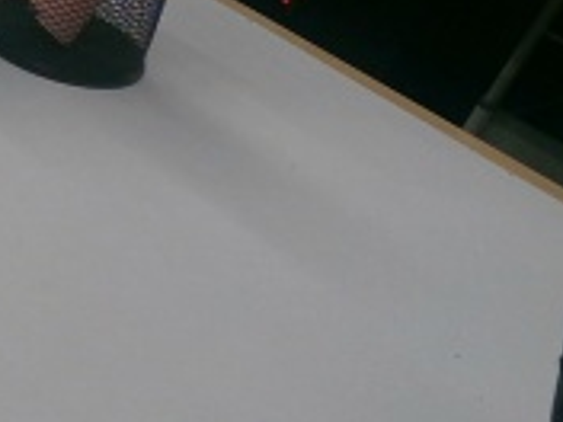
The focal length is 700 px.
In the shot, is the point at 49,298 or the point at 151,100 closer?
the point at 49,298

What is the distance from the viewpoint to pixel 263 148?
12.93 inches

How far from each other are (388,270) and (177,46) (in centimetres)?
19.3

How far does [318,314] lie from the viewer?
236 mm

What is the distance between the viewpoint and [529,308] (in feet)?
1.00

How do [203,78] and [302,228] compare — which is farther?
[203,78]

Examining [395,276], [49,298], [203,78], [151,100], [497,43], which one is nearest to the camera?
[49,298]

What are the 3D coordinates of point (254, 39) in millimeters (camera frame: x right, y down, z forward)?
(-19, -110, 462)

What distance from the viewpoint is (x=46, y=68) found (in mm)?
295

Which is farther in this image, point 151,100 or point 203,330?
point 151,100

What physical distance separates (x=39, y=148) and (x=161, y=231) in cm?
5.7

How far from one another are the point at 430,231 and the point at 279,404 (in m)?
0.16

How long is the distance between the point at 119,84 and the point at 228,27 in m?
0.17

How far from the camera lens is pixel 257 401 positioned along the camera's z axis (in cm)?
18.9

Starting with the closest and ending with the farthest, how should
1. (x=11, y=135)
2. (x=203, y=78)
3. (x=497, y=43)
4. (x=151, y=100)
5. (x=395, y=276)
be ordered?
(x=11, y=135), (x=395, y=276), (x=151, y=100), (x=203, y=78), (x=497, y=43)

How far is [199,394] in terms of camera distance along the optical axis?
7.16 inches

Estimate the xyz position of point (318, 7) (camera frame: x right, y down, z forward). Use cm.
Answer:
(9.1, -55.2, 197.8)

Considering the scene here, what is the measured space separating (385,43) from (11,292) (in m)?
1.74

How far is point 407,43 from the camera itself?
1.80m

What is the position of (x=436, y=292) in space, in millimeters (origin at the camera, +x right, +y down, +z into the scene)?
(60, 33, 284)

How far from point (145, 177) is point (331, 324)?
8.9cm

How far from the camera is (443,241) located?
0.33 metres

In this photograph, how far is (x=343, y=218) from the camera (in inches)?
11.92
